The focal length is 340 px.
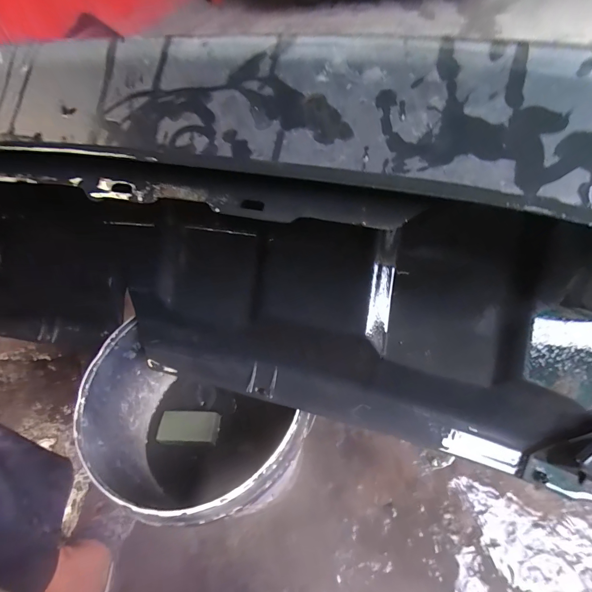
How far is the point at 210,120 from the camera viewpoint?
9.11 inches

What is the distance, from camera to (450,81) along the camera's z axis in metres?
0.198

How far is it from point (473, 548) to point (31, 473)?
75.8 cm

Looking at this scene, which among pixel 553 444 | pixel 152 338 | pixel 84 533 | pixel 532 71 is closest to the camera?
pixel 532 71

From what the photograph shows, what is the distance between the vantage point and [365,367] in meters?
0.395

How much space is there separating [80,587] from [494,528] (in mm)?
722

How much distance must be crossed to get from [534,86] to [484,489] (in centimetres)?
71.8

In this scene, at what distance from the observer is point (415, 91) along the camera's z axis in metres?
0.203

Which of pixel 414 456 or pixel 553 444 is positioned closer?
pixel 553 444

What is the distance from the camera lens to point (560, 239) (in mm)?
299

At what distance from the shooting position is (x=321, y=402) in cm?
41.2

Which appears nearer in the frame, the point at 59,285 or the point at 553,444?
the point at 553,444

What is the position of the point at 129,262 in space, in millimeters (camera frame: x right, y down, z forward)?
(-221, -44, 447)

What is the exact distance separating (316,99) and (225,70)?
0.072 metres

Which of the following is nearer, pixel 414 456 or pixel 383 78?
pixel 383 78

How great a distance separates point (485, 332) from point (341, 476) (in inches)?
18.80

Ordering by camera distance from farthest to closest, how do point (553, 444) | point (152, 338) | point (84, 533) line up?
1. point (84, 533)
2. point (152, 338)
3. point (553, 444)

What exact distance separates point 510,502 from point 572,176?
2.307ft

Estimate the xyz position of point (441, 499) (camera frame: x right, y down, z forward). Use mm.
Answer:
(280, 392, 647)

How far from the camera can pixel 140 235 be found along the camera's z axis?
0.414 m

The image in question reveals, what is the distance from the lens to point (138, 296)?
0.469m

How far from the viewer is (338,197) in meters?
0.175

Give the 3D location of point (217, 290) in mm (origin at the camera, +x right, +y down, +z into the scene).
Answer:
(-99, -6, 425)
